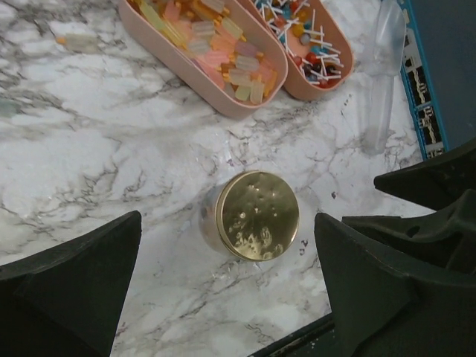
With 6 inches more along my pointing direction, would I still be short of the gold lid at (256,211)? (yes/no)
No
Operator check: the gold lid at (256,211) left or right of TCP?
Right.
